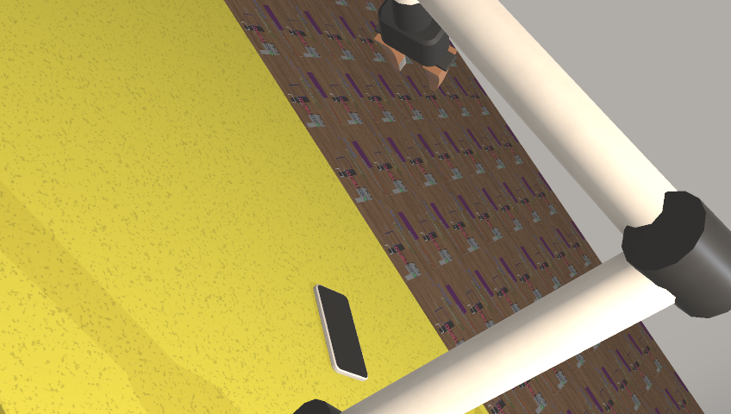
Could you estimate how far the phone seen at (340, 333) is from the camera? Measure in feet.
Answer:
approximately 4.3 ft
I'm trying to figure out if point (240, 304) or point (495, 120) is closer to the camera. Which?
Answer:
point (240, 304)
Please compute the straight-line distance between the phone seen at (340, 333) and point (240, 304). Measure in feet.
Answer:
approximately 0.6 ft
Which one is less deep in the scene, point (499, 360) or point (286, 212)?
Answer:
point (499, 360)
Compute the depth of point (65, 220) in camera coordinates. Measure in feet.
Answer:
approximately 3.4 ft
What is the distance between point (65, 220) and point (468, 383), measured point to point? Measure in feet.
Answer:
approximately 1.5 ft
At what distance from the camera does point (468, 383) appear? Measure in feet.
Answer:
approximately 2.9 ft
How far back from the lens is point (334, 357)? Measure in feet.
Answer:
approximately 4.2 ft
